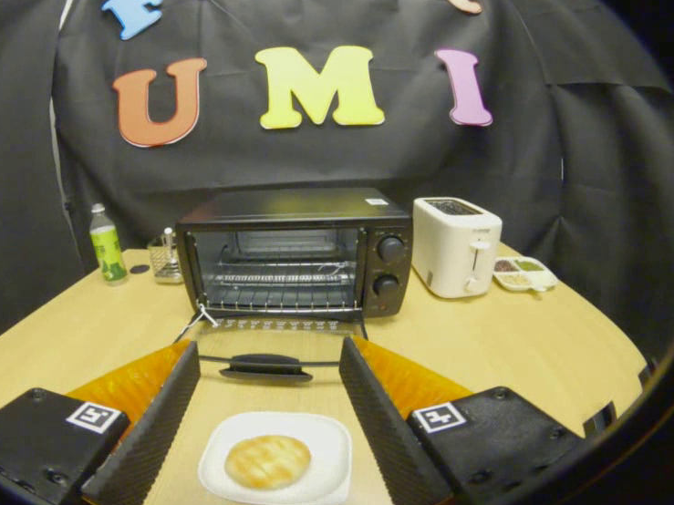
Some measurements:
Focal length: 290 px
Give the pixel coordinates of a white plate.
x=329, y=443
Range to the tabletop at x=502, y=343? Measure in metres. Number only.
0.383
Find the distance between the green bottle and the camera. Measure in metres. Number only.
0.471
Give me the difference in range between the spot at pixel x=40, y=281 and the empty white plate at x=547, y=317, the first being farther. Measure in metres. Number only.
empty white plate not found
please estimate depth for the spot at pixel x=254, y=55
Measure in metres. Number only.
0.633
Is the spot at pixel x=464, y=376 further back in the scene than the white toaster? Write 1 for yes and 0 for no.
0
